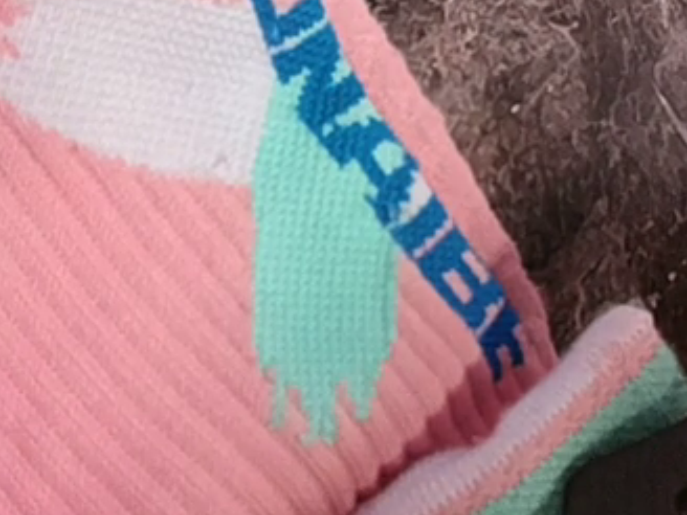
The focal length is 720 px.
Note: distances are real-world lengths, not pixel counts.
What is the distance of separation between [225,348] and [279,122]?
0.030m

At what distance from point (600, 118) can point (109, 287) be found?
4.28 inches

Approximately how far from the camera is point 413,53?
127 millimetres

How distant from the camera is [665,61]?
160mm

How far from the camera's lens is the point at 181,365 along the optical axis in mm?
89

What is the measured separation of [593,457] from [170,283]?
0.060 metres

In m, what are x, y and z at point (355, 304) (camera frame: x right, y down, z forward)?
(0.002, 0.006, 0.099)

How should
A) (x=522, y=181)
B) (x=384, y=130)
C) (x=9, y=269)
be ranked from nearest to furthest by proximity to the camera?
(x=9, y=269) < (x=384, y=130) < (x=522, y=181)

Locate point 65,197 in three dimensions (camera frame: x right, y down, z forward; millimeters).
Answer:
(-34, -7, 84)

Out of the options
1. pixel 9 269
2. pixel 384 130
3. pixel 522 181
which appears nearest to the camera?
pixel 9 269

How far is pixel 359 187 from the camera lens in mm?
99

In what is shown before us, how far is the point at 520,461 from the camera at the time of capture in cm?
8.8

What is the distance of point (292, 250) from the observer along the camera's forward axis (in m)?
0.096

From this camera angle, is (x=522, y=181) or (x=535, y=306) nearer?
(x=535, y=306)

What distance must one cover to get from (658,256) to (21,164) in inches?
5.02

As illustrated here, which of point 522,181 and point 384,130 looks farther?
point 522,181

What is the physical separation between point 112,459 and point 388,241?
48 mm

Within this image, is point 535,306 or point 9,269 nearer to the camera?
point 9,269

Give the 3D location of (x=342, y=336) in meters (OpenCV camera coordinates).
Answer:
(0.000, 0.011, 0.098)

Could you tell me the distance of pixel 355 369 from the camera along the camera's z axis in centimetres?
9.9

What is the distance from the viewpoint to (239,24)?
9.2 centimetres

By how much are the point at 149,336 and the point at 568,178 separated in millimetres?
91

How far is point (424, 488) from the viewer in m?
0.091
